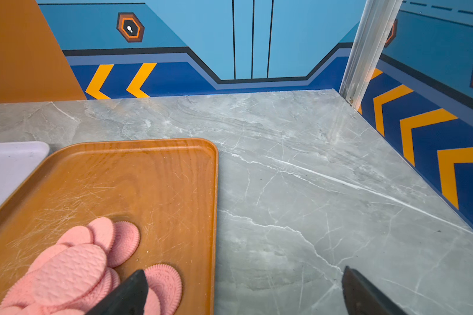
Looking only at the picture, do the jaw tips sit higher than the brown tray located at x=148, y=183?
No.
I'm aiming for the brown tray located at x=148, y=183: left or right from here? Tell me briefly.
Easy: left.
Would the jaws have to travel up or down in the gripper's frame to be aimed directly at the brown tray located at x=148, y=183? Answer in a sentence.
Go down.
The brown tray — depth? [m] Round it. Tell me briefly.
Around 0.24 m.
